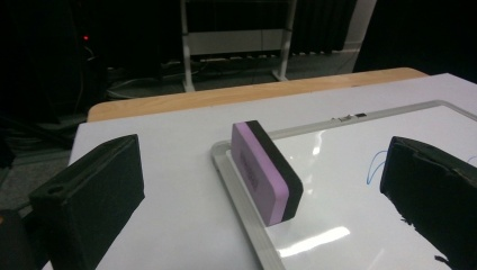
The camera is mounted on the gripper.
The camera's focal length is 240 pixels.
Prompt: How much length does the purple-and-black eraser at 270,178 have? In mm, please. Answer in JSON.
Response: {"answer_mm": 107}

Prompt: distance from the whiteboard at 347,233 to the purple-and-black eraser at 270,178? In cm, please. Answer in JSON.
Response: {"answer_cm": 9.4}

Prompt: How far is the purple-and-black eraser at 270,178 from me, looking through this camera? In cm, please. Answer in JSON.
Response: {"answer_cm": 20.6}

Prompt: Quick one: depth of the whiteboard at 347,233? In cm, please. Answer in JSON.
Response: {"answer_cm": 22.5}

